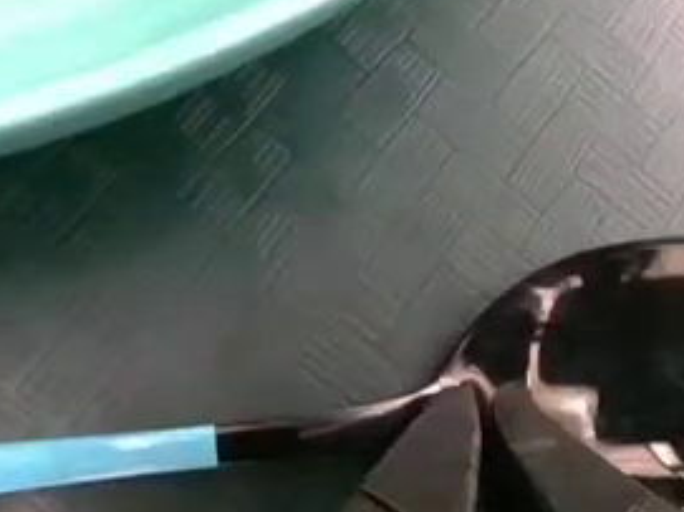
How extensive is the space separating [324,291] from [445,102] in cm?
3.5

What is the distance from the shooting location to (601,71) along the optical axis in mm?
128

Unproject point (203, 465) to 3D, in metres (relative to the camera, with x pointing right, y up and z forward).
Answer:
(-0.017, -0.026, 0.104)

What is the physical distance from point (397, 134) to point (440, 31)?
0.063 feet

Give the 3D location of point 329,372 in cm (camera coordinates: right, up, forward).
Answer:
(-0.1, -1.6, 11.0)

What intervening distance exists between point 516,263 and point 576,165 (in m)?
0.02

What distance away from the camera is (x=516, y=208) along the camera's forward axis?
0.12 metres

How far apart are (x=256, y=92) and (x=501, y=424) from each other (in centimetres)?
6.0

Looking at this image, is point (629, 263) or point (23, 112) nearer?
point (23, 112)

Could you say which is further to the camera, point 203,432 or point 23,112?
point 203,432

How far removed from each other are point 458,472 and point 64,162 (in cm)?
6.9

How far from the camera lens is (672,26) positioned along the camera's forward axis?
13.2 centimetres

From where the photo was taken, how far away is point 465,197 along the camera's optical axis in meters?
0.12

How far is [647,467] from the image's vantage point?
11.1 centimetres

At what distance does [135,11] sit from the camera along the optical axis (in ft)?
0.40

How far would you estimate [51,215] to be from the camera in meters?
0.11

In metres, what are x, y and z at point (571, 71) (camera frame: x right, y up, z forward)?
(0.036, 0.029, 0.127)

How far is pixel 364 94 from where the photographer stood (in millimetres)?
122

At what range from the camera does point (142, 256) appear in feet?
0.37
